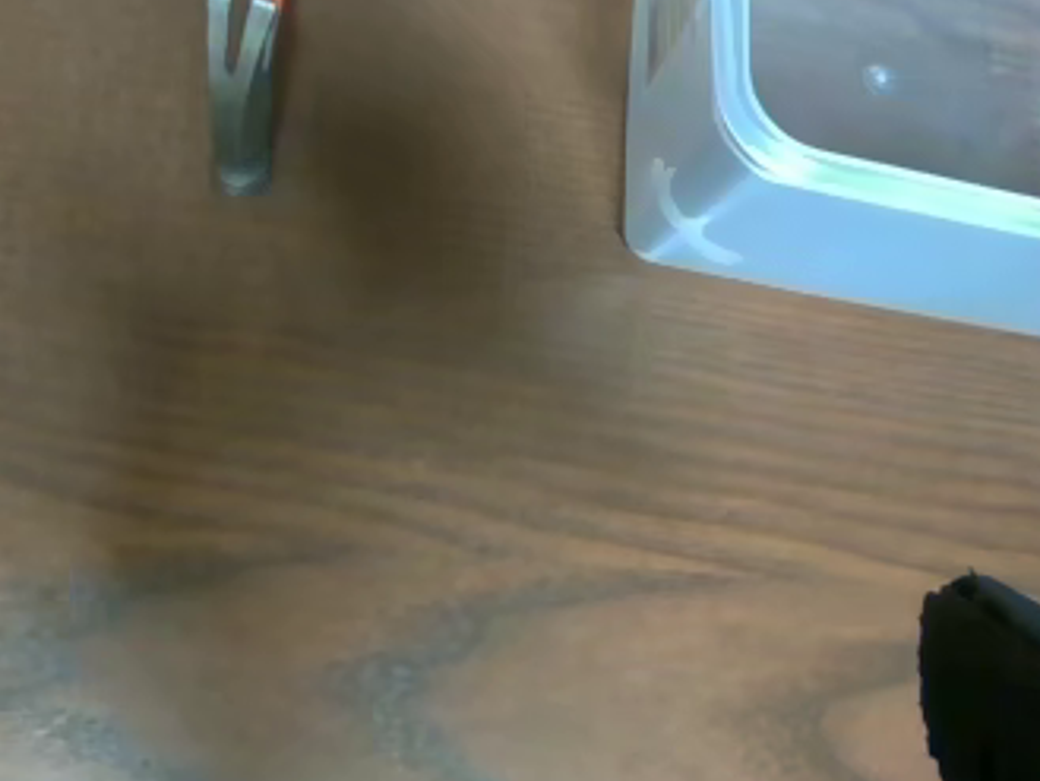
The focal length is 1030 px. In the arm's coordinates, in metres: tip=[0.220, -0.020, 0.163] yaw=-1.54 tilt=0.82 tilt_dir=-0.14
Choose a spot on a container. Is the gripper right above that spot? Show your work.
Container: at (1032, 74)
Where the gripper would land: (298, 625)
Gap right in the picture ≈ 0.241 m
Gap up in the picture ≈ 0.181 m
Picture right, in the arm's axes = (cos(yaw), sin(yaw)) = (cos(-1.54), sin(-1.54)) = (0.031, -1.000)
Picture up, in the arm's axes = (-sin(yaw), cos(yaw)) = (1.000, 0.031)
Move = gap right × picture right + gap up × picture up = 0.241 × (0.031, -1.000) + 0.181 × (1.000, 0.031) = (0.188, -0.235) m
Target = tip + move = (0.220, -0.020) + (0.188, -0.235) = (0.408, -0.255) m
Distance to move = √(0.188² + (-0.235)²) = 0.301 m
Lined up (within 0.02 m)? 0.301 ≥ 0.02, so no
